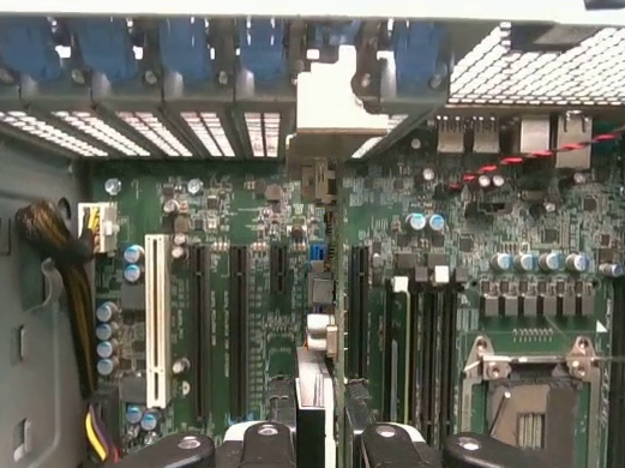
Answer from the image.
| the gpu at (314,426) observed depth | 12.8 cm. |
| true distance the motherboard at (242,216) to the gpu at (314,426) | 13.6 cm. |
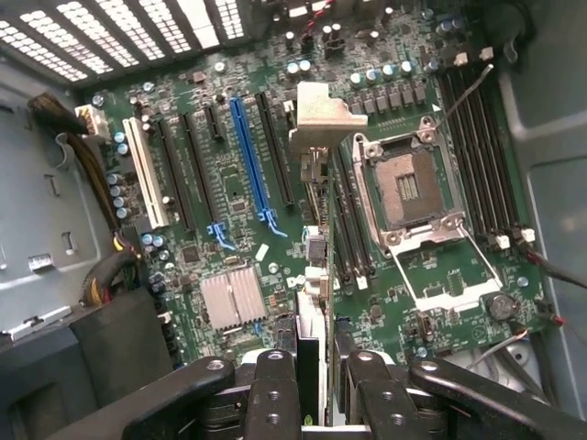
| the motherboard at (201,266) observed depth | 29.1 cm. |
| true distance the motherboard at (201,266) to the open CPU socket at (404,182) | 17.6 cm. |
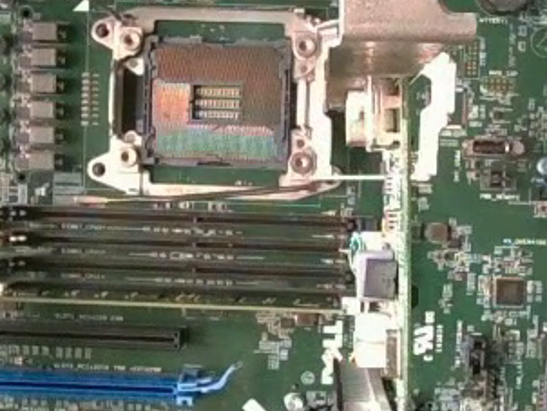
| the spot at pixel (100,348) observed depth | 29.5 cm. |
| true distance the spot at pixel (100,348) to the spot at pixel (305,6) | 16.2 cm. |
